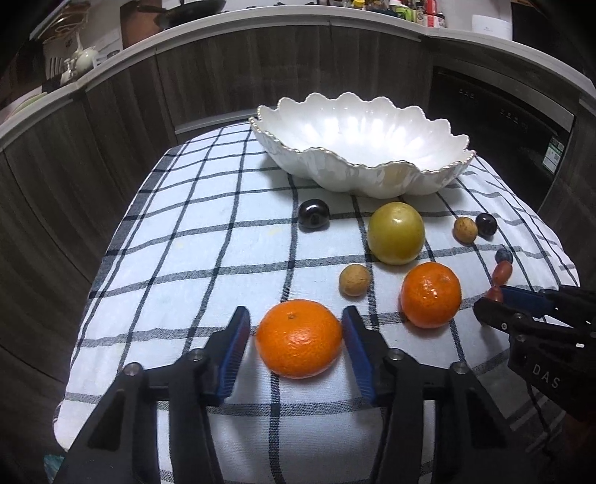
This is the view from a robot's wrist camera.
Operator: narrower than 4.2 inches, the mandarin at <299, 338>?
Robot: Yes.
